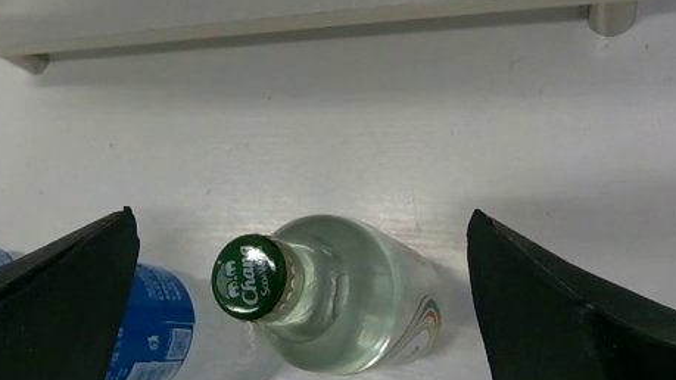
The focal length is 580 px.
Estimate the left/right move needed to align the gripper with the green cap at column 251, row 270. Around 1.6cm left.
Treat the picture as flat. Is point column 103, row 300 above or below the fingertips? Point column 103, row 300 appears below the fingertips in the picture.
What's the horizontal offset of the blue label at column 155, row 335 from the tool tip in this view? My estimate is 6.4cm left.
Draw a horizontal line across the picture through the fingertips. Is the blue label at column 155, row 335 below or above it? The blue label at column 155, row 335 appears below the fingertips in the picture.
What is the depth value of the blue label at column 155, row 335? That's 24.2cm.
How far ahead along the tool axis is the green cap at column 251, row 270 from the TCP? Close to 0.7cm.
